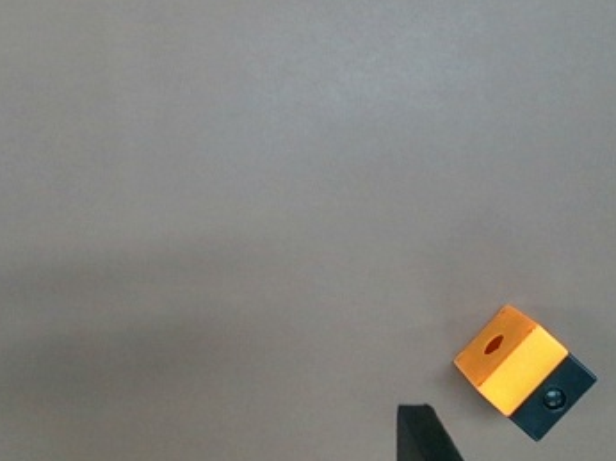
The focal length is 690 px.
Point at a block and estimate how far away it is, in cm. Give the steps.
Location: (515, 362)
Endpoints: (493, 403), (554, 338)
Apparent size = sqrt((554 - 493)^2 + (403 - 338)^2) = 89 px
True size ≈ 7.0 cm
Distance = focal length * true size / apparent size = 690 * 7.0 / 89 = 54.3 cm
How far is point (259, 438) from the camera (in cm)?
62.4
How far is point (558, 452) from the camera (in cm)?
61.2
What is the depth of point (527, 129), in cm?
60.0
